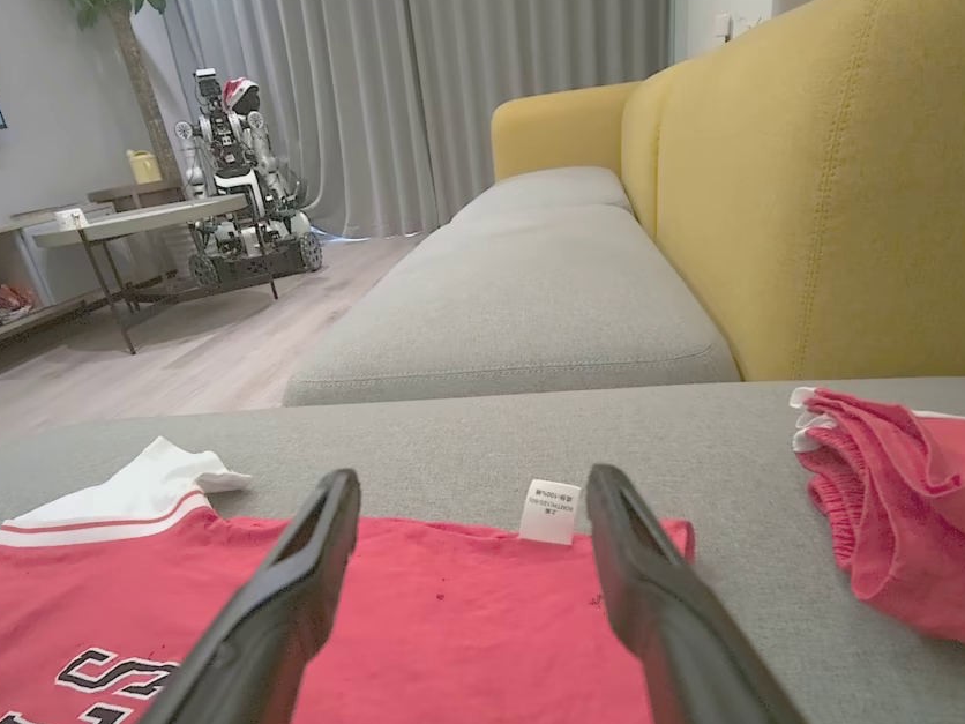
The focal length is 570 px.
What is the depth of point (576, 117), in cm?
246.4
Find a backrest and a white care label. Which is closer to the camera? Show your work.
Backrest: at (921, 144), depth ≈ 44.8 cm
White care label: at (547, 523), depth ≈ 28.0 cm
Compare the depths: 28.0 < 44.8
Closer to the camera: white care label
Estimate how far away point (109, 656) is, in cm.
27.0
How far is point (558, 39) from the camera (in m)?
3.196
